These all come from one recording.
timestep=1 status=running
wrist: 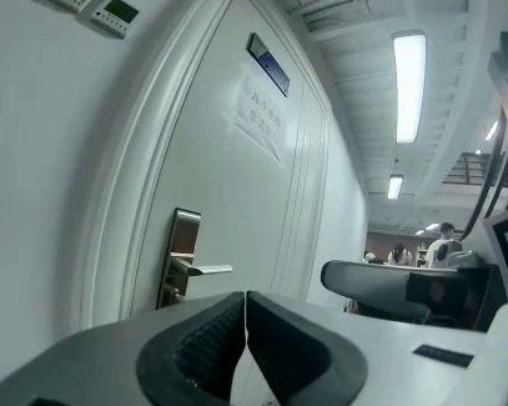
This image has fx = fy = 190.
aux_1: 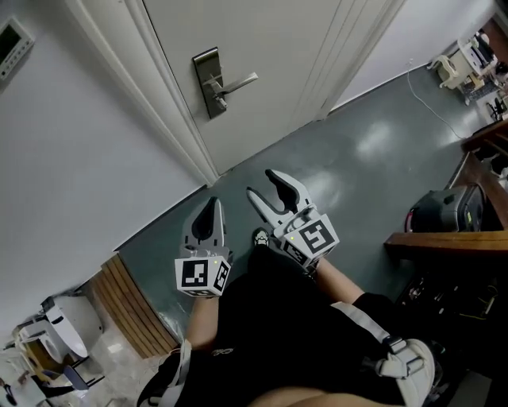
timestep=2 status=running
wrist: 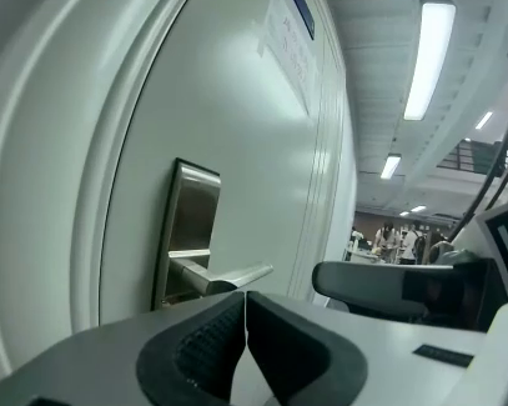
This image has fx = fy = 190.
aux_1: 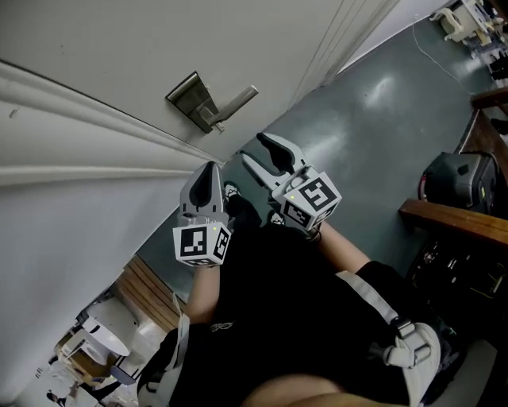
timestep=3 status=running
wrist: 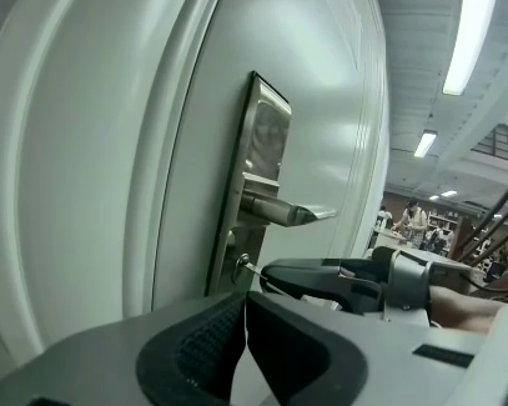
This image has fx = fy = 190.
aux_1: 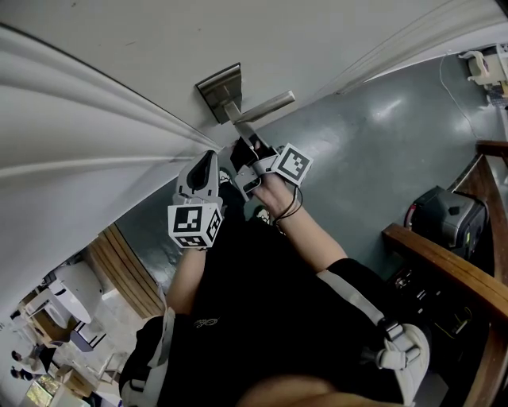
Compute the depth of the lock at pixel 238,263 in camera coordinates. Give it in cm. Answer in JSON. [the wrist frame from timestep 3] {"estimate_cm": 19.9}
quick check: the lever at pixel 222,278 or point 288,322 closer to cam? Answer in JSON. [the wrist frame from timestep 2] {"estimate": "point 288,322"}
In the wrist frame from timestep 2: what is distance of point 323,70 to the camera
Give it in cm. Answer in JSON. {"estimate_cm": 66.0}
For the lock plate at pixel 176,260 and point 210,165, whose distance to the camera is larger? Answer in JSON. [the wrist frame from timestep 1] {"estimate": "point 210,165"}
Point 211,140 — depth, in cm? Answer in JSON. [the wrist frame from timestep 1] {"estimate_cm": 46.6}
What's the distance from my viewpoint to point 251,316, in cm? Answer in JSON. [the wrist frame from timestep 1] {"estimate_cm": 9.6}
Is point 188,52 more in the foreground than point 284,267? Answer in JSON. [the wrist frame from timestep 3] {"estimate": true}
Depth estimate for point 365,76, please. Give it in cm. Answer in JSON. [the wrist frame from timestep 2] {"estimate_cm": 146.2}
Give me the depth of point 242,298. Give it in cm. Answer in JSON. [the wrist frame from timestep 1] {"estimate_cm": 10.0}
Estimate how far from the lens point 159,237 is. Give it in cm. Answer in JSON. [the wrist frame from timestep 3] {"estimate_cm": 13.4}
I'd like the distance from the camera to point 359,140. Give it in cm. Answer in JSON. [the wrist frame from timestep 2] {"estimate_cm": 272.3}
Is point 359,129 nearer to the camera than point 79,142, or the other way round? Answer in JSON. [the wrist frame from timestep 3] {"estimate": "point 79,142"}
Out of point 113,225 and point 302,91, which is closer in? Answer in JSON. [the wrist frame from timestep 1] {"estimate": "point 113,225"}
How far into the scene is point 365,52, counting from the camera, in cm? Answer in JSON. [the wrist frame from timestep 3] {"estimate_cm": 50.0}
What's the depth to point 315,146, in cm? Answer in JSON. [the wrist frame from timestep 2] {"estimate_cm": 62.1}
